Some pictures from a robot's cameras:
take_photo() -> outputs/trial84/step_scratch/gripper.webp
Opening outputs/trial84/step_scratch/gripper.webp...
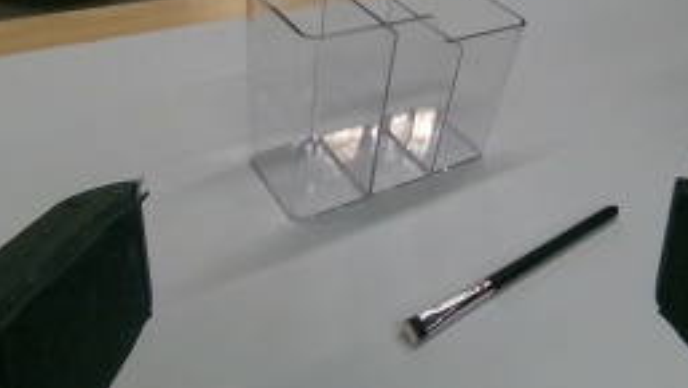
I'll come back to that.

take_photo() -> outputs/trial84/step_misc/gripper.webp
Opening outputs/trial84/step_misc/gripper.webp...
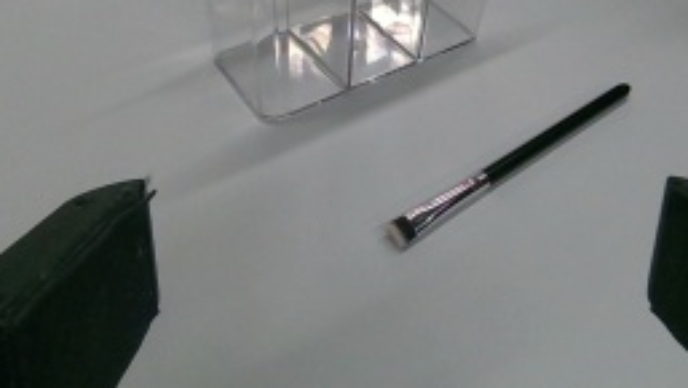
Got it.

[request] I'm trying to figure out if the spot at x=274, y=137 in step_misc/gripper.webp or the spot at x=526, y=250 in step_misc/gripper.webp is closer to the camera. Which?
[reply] The spot at x=526, y=250 in step_misc/gripper.webp
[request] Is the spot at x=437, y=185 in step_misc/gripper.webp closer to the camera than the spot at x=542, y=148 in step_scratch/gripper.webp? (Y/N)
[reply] Y
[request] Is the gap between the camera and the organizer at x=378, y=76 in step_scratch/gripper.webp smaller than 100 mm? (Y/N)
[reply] N
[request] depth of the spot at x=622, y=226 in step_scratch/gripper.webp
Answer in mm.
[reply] Around 307 mm
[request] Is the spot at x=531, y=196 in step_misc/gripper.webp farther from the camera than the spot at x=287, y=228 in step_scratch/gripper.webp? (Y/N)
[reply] N
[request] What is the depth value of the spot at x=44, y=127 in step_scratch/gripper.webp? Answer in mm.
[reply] Around 323 mm
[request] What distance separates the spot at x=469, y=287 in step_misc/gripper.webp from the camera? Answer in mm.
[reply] Around 206 mm
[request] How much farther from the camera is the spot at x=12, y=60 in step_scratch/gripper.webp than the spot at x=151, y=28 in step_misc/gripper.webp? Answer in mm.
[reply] 71 mm
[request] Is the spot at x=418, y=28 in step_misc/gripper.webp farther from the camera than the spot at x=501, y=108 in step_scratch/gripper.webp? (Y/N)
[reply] N
